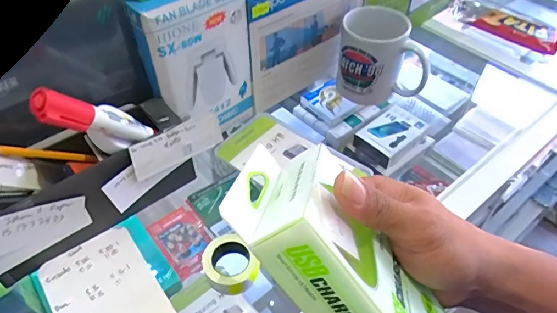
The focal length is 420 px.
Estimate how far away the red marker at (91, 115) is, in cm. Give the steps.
Edges: (28, 100), (154, 135)
Real size across the view ≈ 10.8 cm
Size in pixels = √((154 - 28)² + (135 - 100)²) = 131 px
Distance from the camera = focal length · real size / size in pixels = 420 · 10.8 / 131 = 34.6 cm
